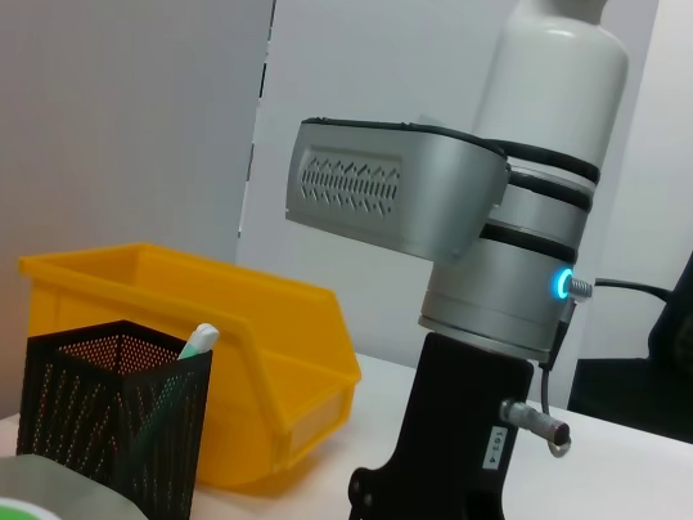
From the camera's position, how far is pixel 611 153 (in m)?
0.81

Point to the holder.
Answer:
[113, 421]

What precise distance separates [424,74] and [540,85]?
539 mm

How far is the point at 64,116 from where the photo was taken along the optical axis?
1.987ft

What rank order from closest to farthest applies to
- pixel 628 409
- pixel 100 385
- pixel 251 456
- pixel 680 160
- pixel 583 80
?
1. pixel 583 80
2. pixel 100 385
3. pixel 251 456
4. pixel 628 409
5. pixel 680 160

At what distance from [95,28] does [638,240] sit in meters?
2.16

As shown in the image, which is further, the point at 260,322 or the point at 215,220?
the point at 215,220

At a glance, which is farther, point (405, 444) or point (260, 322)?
point (260, 322)

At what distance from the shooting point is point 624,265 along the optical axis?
249.4 cm

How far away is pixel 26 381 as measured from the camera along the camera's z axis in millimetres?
415

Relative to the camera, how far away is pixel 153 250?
0.65 m

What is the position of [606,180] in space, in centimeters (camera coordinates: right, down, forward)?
(26.8, -8.2, 81.8)

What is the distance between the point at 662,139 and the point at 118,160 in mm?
2115

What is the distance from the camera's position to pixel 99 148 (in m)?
0.65

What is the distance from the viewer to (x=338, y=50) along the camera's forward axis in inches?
33.98

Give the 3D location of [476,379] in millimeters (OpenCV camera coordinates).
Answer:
(53, 48, 320)

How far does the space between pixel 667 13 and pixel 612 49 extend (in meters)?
2.31

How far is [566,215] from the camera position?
12.62 inches
